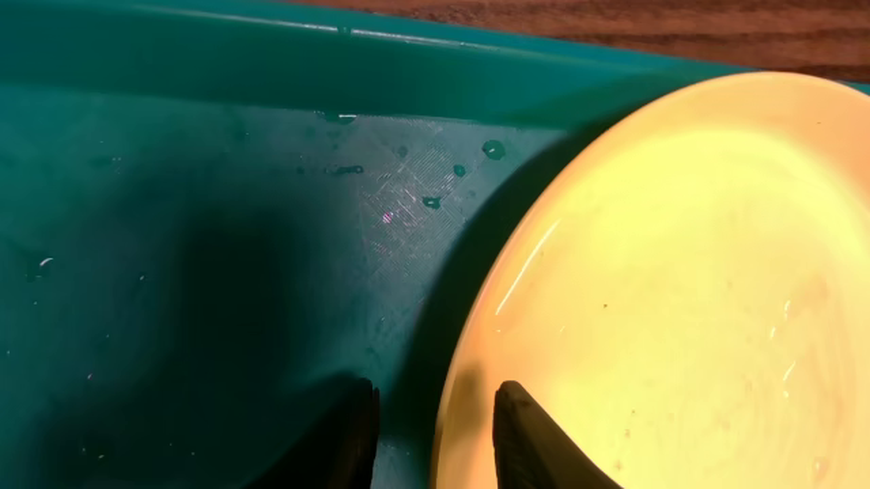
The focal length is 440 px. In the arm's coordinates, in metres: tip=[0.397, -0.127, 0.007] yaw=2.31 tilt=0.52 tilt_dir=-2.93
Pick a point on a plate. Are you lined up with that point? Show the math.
Plate: pixel (672, 310)
Where the gripper would land: (420, 386)
Error right in the image ~ 0.070 m
Error up in the image ~ 0.016 m
Image right, in the arm's axes = (cos(yaw), sin(yaw)) = (cos(2.31), sin(2.31)) = (-0.674, 0.739)
Image up, in the arm's axes = (-sin(yaw), cos(yaw)) = (-0.739, -0.674)
Move = error right * image right + error up * image up = 0.070 * (-0.674, 0.739) + 0.016 * (-0.739, -0.674) = (-0.059, 0.041) m
New position = tip + move = (0.397, -0.127) + (-0.059, 0.041) = (0.338, -0.086) m
Distance to move = sqrt((-0.059)**2 + 0.041**2) = 0.072 m
Lined up (within 0.02 m)? 0.072 >= 0.02, so no
